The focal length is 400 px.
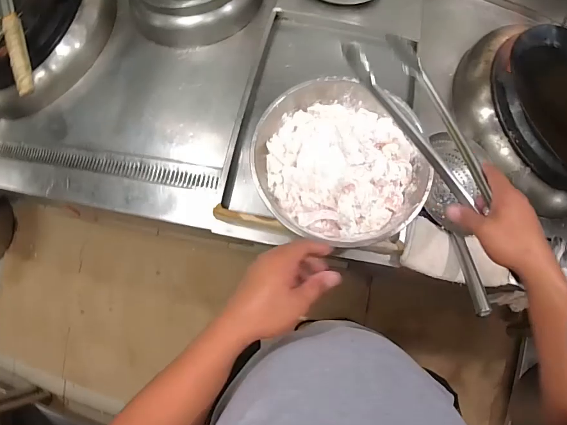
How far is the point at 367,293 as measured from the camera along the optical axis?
1.506 m

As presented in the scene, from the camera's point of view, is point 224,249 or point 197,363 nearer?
point 197,363

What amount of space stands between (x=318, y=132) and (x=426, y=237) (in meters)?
0.309

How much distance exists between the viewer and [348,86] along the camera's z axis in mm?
768

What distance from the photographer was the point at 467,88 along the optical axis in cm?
88.7

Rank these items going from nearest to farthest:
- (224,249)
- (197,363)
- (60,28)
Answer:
(197,363) → (60,28) → (224,249)

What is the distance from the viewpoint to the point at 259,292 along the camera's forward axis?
1.437ft

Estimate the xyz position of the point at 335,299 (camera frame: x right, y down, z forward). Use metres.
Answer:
(0.200, 0.338, 1.504)

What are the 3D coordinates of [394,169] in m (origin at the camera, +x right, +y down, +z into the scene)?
(0.210, -0.082, 0.729)

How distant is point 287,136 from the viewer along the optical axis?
761 mm

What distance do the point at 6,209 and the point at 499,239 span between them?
1.850 meters

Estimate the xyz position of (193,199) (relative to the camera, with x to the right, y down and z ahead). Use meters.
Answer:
(-0.187, -0.027, 0.811)

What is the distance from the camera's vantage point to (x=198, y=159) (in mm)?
896

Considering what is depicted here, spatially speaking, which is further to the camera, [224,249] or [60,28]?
[224,249]

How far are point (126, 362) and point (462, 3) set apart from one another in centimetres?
181.1

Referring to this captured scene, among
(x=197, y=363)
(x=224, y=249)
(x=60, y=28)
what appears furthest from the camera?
(x=224, y=249)

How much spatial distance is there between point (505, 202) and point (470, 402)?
138.2 cm

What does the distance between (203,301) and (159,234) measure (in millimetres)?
341

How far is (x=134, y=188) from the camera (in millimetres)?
809

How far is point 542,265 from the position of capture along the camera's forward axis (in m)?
0.360

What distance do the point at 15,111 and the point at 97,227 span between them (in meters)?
0.701

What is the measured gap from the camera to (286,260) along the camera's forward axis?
1.523ft
